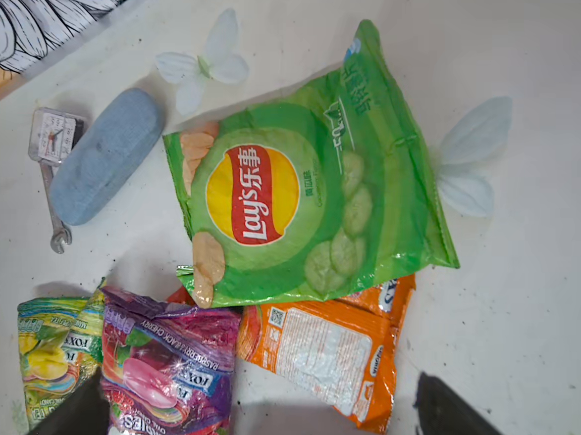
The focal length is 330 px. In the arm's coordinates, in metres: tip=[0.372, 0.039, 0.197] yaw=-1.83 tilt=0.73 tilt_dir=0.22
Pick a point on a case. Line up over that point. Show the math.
Case: at (106, 157)
Spot straight below the gripper: (341, 317)
Error right in the picture ≈ -0.229 m
Error up in the picture ≈ 0.137 m
Picture right, in the arm's axes = (cos(yaw), sin(yaw)) = (cos(-1.83), sin(-1.83)) = (-0.256, -0.967)
Picture up, in the arm's axes = (-sin(yaw), cos(yaw)) = (0.967, -0.256)
Move = error right × picture right + error up × picture up = -0.229 × (-0.256, -0.967) + 0.137 × (0.967, -0.256) = (0.191, 0.186) m
Goal = tip + move = (0.372, 0.039) + (0.191, 0.186) = (0.563, 0.225) m
Distance to move = √(0.191² + 0.186²) = 0.267 m
Lined up to begin with (within 0.02 m)? 0.267 ≥ 0.02, so no
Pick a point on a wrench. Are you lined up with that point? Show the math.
Wrench: at (58, 234)
Spot straight below the gripper: (341, 317)
Error right in the picture ≈ -0.325 m
Error up in the picture ≈ 0.070 m
Picture right, in the arm's axes = (cos(yaw), sin(yaw)) = (cos(-1.83), sin(-1.83)) = (-0.256, -0.967)
Picture up, in the arm's axes = (-sin(yaw), cos(yaw)) = (0.967, -0.256)
Move = error right × picture right + error up × picture up = -0.325 × (-0.256, -0.967) + 0.070 × (0.967, -0.256) = (0.151, 0.296) m
Goal = tip + move = (0.372, 0.039) + (0.151, 0.296) = (0.523, 0.335) m
Distance to move = √(0.151² + 0.296²) = 0.332 m
Lined up (within 0.02 m)? 0.332 ≥ 0.02, so no
